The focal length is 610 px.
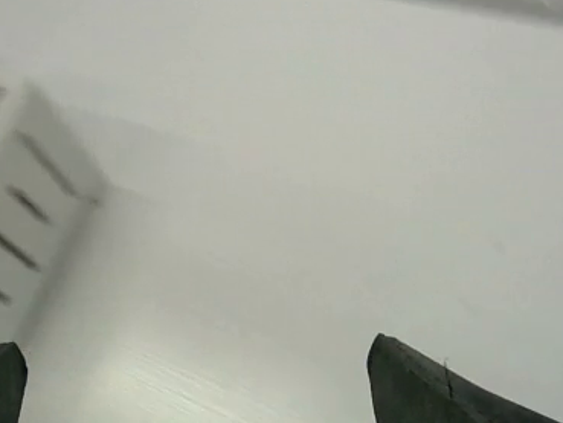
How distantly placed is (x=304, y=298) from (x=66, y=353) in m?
0.174

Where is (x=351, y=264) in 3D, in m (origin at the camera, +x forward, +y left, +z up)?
(0.419, -0.047, -0.037)

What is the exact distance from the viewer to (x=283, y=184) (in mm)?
454

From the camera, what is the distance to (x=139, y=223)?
1.488 ft

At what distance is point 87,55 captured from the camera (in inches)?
21.16

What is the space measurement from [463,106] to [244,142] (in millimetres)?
162

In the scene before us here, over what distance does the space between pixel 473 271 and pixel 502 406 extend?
1.048 feet

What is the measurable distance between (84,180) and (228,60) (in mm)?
164

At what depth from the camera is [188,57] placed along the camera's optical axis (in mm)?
521

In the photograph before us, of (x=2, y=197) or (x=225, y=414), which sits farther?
(x=225, y=414)

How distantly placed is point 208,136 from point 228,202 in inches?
2.45

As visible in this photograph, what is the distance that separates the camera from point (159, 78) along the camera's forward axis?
515 mm

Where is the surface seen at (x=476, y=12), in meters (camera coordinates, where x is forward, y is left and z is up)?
(0.503, -0.150, 0.153)

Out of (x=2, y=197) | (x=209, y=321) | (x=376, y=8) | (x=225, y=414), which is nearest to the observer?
(x=2, y=197)

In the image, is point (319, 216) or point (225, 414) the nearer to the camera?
point (225, 414)

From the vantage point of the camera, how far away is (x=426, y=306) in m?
0.400

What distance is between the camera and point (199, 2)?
0.549m

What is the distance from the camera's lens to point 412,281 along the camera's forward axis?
408mm

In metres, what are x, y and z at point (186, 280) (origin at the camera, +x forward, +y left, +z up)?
(0.427, 0.068, -0.049)

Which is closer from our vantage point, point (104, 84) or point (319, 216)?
point (319, 216)

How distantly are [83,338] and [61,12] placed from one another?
321mm

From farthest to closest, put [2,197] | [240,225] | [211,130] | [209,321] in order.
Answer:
1. [211,130]
2. [240,225]
3. [209,321]
4. [2,197]

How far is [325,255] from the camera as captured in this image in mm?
424
